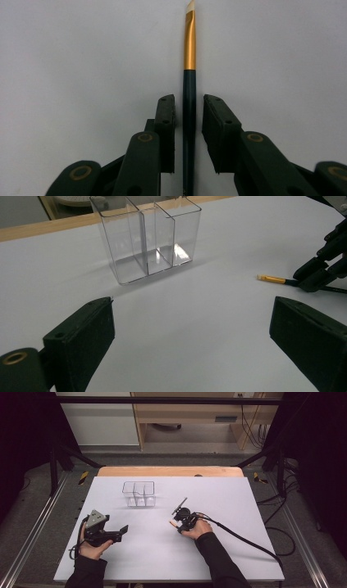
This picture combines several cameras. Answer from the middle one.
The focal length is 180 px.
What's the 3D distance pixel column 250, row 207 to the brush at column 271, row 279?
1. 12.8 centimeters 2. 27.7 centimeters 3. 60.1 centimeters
2.
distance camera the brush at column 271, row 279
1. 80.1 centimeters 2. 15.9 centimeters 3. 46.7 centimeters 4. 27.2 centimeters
4.
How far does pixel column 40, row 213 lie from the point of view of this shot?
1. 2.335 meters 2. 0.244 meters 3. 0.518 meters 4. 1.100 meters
4.
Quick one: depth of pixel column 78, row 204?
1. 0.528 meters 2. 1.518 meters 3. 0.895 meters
2.
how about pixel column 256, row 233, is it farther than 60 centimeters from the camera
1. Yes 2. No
2.
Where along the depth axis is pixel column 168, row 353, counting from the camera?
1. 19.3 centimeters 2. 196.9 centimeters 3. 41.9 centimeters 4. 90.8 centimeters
1.
